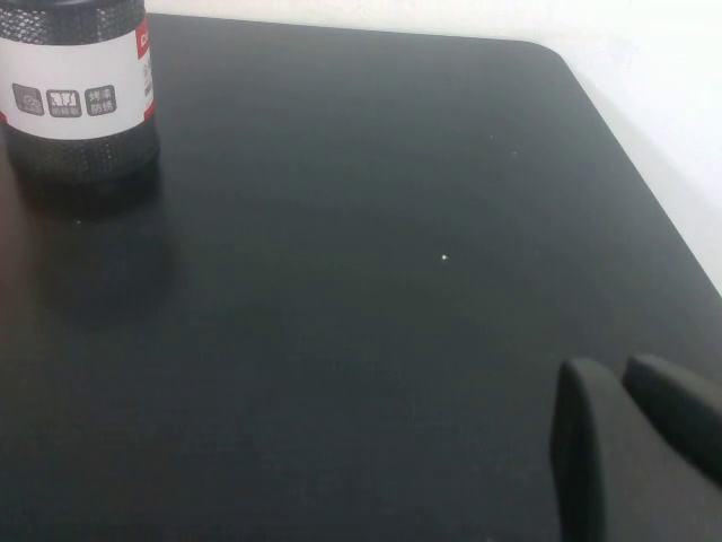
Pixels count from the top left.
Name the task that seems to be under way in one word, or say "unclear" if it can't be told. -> Unclear
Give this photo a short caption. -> Labelled black container on a dark table
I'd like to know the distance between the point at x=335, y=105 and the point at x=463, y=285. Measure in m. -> 0.190 meters.
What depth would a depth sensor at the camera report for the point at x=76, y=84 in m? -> 0.346 meters.
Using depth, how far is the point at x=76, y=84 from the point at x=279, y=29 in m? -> 0.247 meters.
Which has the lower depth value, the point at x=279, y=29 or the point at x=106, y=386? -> The point at x=106, y=386.
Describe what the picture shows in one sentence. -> A black mesh-textured cylindrical container with a white and red label stands at the upper left of a mostly empty dark tabletop, with dark gripper fingers blurred at the lower right.
